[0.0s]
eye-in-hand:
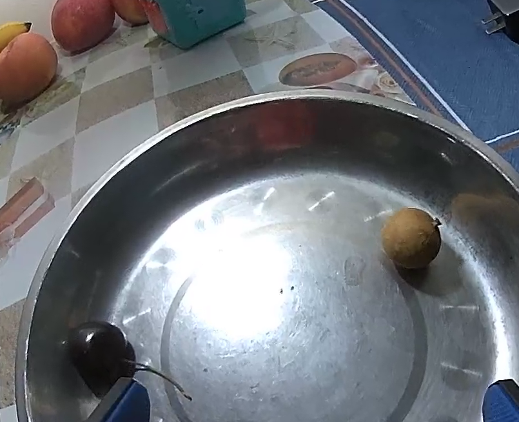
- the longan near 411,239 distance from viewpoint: 14.7cm.
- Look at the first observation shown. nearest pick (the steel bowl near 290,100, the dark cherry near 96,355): The dark cherry.
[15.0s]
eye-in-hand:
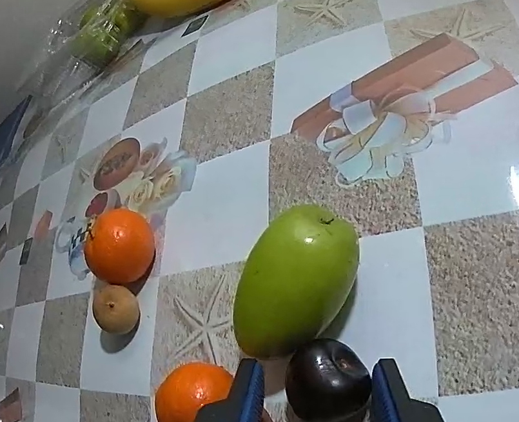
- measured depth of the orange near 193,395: 12.4cm.
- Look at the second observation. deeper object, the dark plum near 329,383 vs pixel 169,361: Pixel 169,361.
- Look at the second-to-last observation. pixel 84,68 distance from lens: 35.0cm.
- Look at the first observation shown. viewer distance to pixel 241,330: 16.4cm.
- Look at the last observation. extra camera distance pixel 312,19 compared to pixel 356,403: 11.4cm.
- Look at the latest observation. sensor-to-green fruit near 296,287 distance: 11.9cm.
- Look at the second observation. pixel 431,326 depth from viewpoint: 11.9cm.
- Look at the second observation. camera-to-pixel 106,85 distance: 35.0cm.
